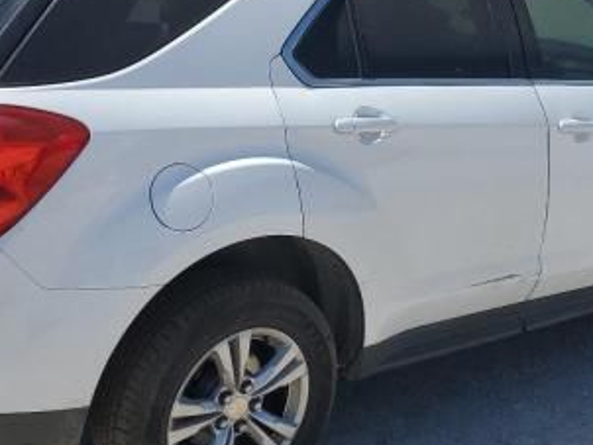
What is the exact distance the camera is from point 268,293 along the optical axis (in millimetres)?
2922

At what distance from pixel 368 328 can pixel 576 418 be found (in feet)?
3.71

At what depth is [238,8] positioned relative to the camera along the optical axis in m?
2.90

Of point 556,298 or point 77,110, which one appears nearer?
point 77,110

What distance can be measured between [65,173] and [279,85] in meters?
0.73

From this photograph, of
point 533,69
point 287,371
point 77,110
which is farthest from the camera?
point 533,69

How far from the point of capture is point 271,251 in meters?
3.06

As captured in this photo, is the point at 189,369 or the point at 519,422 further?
the point at 519,422

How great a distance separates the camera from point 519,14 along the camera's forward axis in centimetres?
368

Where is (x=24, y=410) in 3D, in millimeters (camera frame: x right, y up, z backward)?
(-701, -485, -2590)

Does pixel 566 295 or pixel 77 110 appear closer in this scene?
pixel 77 110

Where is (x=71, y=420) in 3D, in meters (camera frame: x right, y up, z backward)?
(-0.60, -0.53, -2.67)

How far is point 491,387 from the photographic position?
413 centimetres

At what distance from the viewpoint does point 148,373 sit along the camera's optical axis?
272 cm

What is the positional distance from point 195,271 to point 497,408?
1.66 m

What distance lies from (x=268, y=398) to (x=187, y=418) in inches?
14.1

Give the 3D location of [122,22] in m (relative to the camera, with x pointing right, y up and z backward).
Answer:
(-0.48, 0.55, -2.72)

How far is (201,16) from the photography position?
2849 mm

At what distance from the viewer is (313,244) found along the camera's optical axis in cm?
300

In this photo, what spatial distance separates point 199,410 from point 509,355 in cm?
197

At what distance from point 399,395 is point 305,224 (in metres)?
1.36

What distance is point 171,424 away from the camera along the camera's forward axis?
2852 mm

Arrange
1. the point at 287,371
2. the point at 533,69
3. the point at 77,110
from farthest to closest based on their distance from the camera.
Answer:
the point at 533,69
the point at 287,371
the point at 77,110
